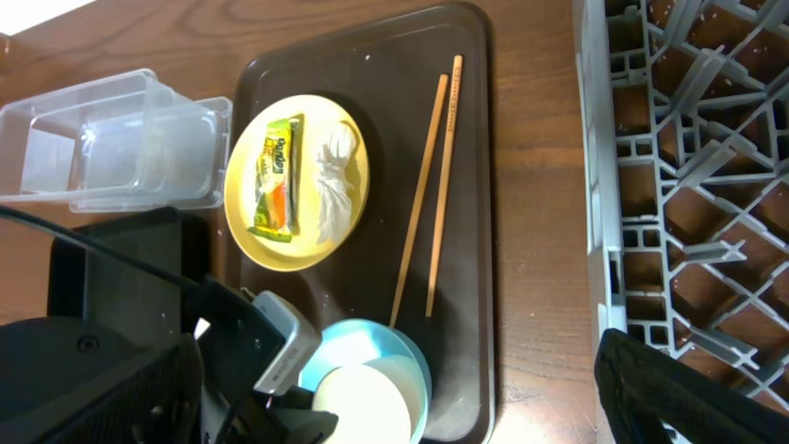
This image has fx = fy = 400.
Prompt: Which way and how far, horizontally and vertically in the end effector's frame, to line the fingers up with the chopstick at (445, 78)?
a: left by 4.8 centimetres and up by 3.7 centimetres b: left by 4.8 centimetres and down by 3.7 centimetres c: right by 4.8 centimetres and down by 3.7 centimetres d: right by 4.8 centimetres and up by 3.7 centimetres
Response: d: right by 4.8 centimetres and up by 3.7 centimetres

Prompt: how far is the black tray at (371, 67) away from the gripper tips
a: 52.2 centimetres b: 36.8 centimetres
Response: b: 36.8 centimetres

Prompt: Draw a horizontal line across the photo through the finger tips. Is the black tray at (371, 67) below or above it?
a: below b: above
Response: b: above

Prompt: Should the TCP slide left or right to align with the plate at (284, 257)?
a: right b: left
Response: b: left

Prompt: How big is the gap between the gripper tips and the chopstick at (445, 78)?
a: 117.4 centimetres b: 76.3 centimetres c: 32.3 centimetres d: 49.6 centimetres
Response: c: 32.3 centimetres

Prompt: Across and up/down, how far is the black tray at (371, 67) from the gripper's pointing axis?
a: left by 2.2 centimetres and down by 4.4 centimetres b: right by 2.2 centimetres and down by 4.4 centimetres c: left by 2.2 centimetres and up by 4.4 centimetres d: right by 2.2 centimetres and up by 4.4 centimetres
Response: c: left by 2.2 centimetres and up by 4.4 centimetres

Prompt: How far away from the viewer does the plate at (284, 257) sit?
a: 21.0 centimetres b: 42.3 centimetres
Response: b: 42.3 centimetres

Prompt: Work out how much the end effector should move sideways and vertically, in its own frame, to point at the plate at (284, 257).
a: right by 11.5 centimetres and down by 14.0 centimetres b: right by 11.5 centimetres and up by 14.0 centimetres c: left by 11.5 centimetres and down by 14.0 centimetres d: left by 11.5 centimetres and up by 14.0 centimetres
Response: c: left by 11.5 centimetres and down by 14.0 centimetres

